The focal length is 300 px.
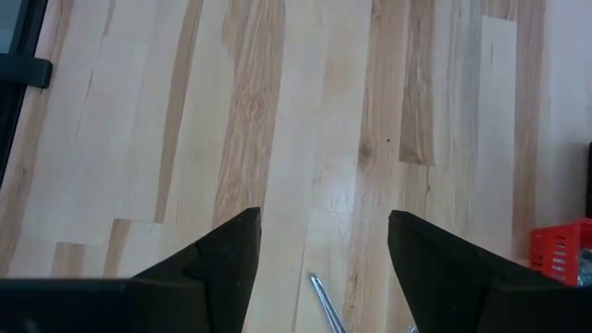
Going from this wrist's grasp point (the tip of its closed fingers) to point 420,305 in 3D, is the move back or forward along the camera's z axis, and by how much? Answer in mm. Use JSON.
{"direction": "back", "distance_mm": 26}

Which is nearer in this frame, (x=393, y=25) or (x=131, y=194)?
(x=131, y=194)

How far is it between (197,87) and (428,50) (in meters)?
0.25

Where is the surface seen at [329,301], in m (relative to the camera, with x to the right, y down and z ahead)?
(0.030, 0.126, 0.283)

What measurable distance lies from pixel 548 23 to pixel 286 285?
0.42m

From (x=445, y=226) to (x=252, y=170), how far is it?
8.03 inches

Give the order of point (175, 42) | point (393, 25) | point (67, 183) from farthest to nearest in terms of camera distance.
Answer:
point (393, 25) > point (175, 42) > point (67, 183)

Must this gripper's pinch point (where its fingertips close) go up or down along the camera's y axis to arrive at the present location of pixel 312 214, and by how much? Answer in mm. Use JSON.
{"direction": "down", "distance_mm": 27}

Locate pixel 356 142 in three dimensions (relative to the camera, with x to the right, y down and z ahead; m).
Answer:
(0.060, -0.025, 0.307)

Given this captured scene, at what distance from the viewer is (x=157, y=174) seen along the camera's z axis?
0.918 feet

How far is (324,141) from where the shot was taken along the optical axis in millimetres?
303

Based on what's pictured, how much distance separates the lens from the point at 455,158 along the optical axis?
0.32m

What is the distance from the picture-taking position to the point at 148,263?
26.9cm

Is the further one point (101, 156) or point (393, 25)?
point (393, 25)

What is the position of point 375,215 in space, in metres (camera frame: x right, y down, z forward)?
(0.077, 0.047, 0.300)

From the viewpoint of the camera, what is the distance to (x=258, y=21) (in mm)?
311

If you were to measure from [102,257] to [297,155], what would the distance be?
19.9cm

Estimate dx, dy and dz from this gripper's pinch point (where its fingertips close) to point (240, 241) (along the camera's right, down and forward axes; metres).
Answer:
(-0.026, 0.001, -0.029)

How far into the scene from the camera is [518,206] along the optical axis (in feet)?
1.05

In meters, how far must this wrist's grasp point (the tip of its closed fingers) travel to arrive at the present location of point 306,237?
0.19

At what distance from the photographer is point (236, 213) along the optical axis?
284 millimetres

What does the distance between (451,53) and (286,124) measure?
205 millimetres

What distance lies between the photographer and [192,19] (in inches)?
11.91

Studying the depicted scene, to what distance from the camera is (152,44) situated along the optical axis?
29.4cm

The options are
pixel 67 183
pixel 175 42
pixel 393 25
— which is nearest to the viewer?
pixel 67 183

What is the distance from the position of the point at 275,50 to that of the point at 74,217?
0.25 meters
